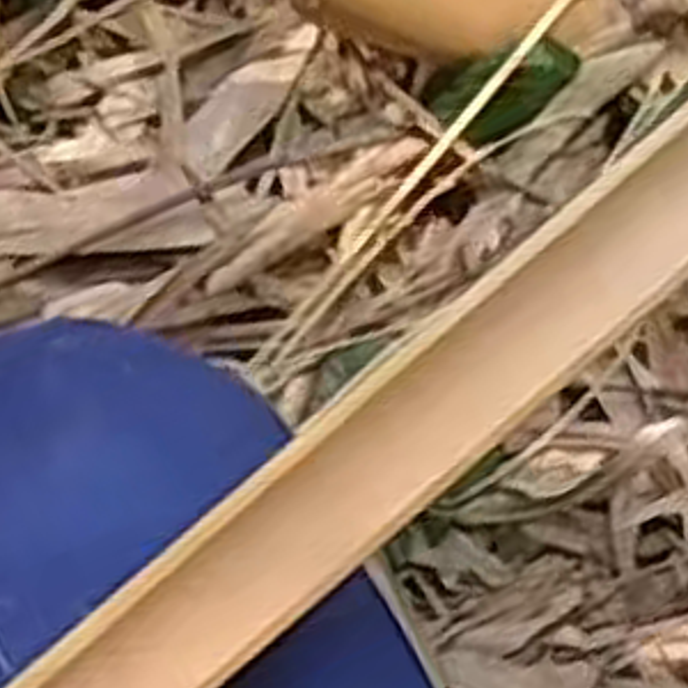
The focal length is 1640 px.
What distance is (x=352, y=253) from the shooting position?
919 mm

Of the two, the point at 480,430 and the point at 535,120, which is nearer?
the point at 480,430

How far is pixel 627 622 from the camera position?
0.81 metres

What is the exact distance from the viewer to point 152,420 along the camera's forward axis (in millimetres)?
464

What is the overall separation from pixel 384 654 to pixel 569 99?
1.699ft

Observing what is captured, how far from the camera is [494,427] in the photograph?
0.41 metres

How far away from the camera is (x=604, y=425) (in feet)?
2.84

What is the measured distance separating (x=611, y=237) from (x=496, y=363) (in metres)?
0.04

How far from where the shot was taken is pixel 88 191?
0.97 metres

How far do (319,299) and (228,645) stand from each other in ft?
1.71

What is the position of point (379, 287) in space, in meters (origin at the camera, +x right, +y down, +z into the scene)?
(0.021, -0.032, 0.949)

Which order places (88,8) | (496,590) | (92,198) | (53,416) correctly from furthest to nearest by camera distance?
(88,8)
(92,198)
(496,590)
(53,416)

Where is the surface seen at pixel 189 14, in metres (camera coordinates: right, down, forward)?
(-0.103, -0.220, 1.104)

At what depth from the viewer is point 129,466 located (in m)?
0.44

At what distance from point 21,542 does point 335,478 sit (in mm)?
89

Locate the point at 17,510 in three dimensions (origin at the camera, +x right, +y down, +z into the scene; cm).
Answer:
(-8.7, 4.4, 44.3)

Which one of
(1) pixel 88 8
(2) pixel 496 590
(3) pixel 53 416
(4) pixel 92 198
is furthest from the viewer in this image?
(1) pixel 88 8

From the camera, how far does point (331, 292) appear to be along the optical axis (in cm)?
91.6

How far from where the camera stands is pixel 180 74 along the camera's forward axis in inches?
40.76

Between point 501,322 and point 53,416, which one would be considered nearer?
point 501,322

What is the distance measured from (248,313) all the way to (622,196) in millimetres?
544

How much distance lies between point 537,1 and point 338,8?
13.3cm
